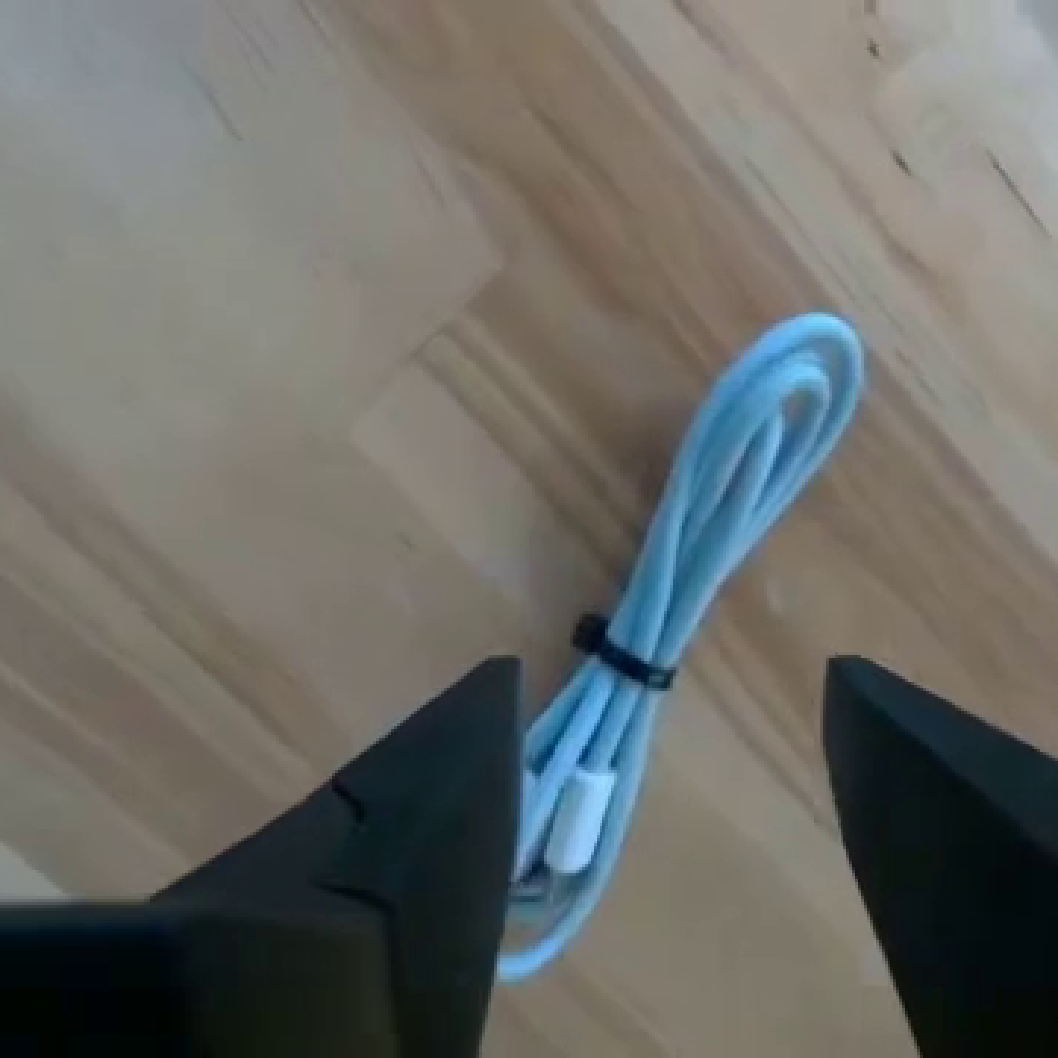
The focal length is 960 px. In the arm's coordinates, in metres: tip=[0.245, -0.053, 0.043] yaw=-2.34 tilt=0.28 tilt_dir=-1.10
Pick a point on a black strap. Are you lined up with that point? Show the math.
Black strap: at (589, 633)
Where the gripper would land: (644, 626)
Offset right in the picture ≈ -0.008 m
Offset up in the picture ≈ -0.002 m
Picture right, in the arm's axes = (cos(yaw), sin(yaw)) = (cos(-2.34), sin(-2.34)) = (-0.696, -0.718)
Picture up, in the arm's axes = (-sin(yaw), cos(yaw)) = (0.718, -0.696)
Move = offset right × picture right + offset up × picture up = -0.008 × (-0.696, -0.718) + (-0.002) × (0.718, -0.696) = (0.004, 0.007) m
Goal = tip + move = (0.245, -0.053) + (0.004, 0.007) = (0.249, -0.046) m
Length of the move = √(0.004² + 0.007²) = 0.008 m
Lined up (within 0.02 m)? 0.008 < 0.02, so yes
